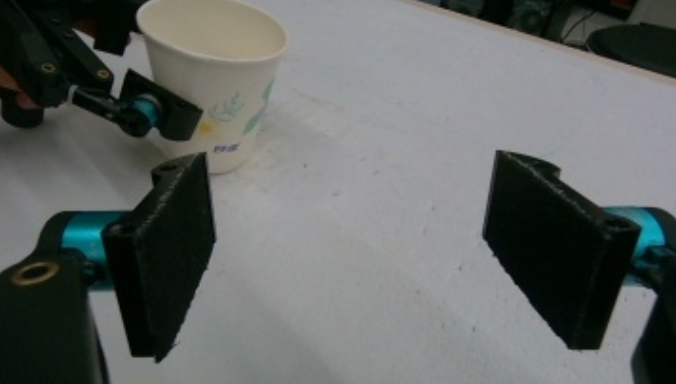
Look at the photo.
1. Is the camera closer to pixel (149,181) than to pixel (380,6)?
yes
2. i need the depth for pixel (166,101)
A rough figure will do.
0.20 m
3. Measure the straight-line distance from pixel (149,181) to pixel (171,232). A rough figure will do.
0.18 m
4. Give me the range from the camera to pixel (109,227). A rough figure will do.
0.07 m
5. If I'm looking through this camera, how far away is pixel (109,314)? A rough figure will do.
0.18 m
